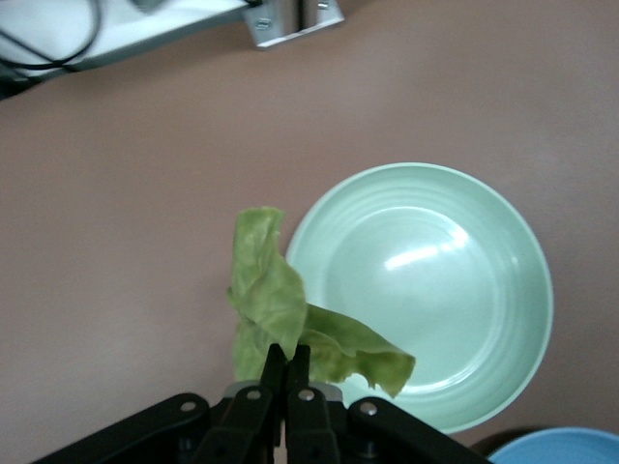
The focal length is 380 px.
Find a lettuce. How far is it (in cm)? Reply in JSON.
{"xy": [265, 292], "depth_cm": 16.3}
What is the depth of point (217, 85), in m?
0.33
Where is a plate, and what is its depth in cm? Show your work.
Pixel: (411, 248)
Edges: (348, 178), (523, 387)
Size in pixels = √((523 − 348)² + (387 − 178)²) = 273 px
True size ≈ 19.9 cm
Distance = focal length × true size / size in pixels = 380 × 19.9 / 273 = 27.7 cm
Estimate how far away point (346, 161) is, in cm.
31.8
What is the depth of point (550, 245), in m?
0.31
